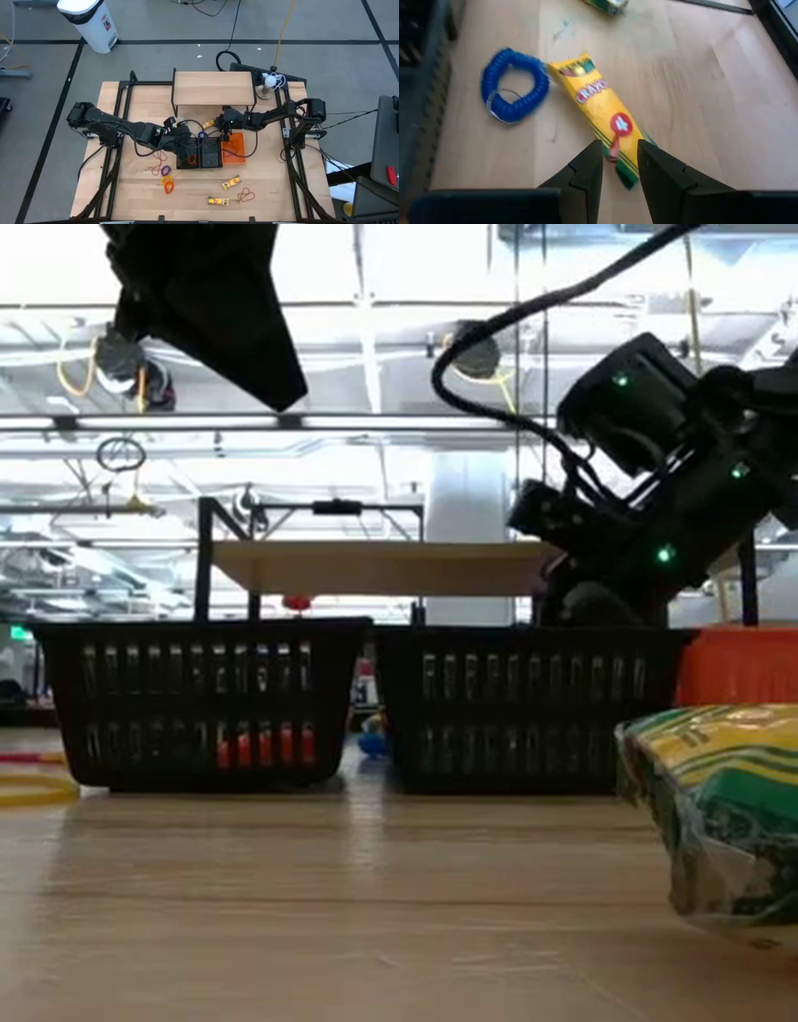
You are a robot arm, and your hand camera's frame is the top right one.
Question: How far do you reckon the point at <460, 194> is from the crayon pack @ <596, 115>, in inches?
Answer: 3.7 in

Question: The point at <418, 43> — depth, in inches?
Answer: 4.6 in

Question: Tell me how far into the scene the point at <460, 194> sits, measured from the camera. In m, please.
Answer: 0.035 m

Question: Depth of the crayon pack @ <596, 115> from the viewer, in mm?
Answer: 124 mm

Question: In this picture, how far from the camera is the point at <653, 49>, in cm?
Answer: 20.1 cm

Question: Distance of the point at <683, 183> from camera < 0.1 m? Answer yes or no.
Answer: Yes

